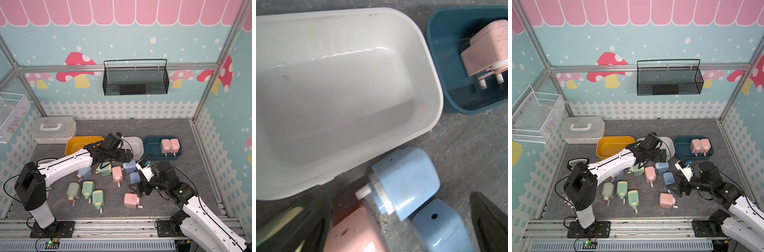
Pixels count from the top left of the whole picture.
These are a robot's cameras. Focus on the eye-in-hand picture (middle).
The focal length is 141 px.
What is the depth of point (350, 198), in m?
0.205
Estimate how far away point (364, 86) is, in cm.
22.7
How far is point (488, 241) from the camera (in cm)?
7.4
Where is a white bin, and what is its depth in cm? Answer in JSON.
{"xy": [326, 87], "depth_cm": 20.8}
